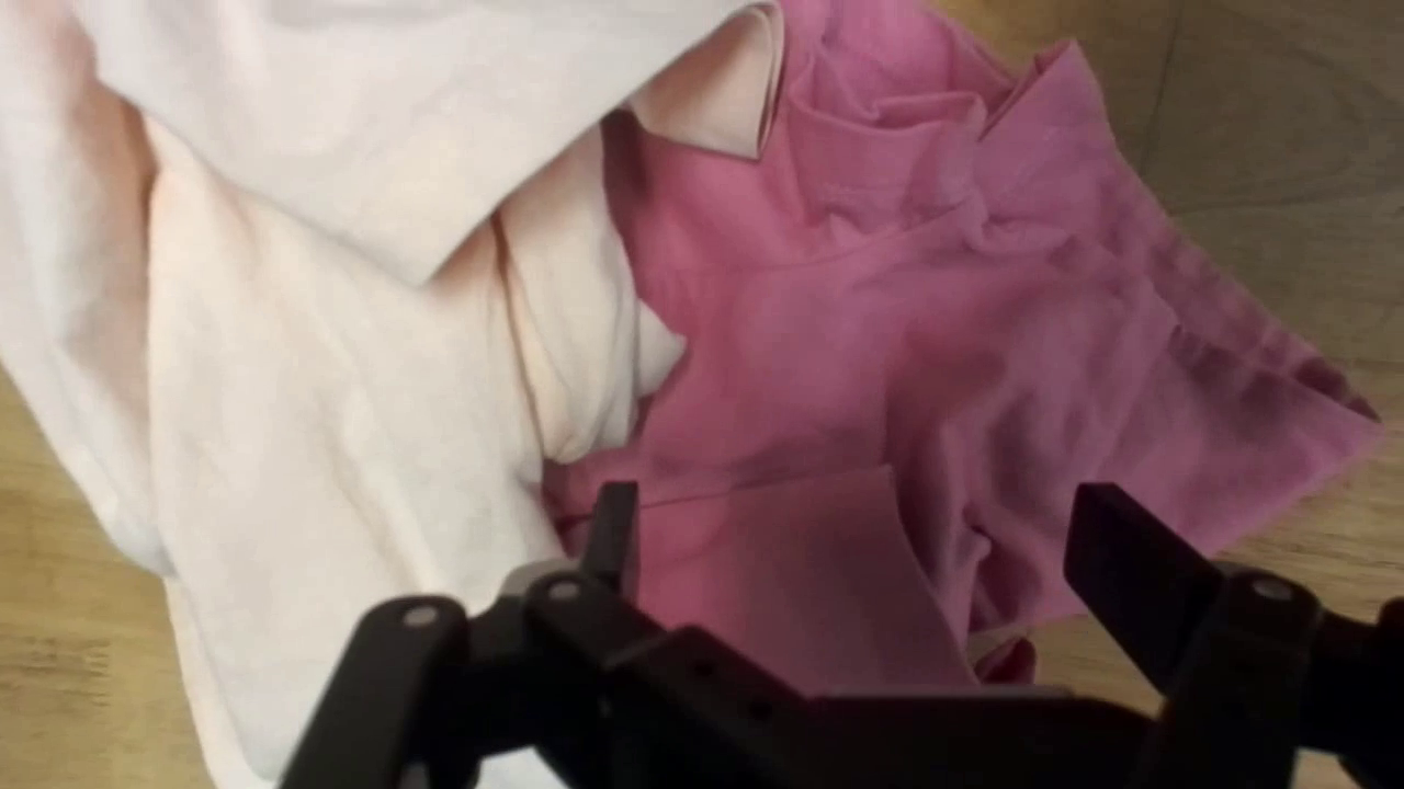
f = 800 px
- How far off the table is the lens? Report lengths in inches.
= 8.3
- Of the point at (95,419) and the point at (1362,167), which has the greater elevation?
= point at (95,419)
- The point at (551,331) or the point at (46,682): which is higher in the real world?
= point at (551,331)
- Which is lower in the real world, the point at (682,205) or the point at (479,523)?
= point at (682,205)
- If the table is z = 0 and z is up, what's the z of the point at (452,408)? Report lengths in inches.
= 2.0
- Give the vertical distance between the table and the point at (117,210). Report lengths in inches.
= 1.6
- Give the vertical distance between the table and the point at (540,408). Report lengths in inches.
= 1.8
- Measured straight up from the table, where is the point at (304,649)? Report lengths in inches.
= 2.0
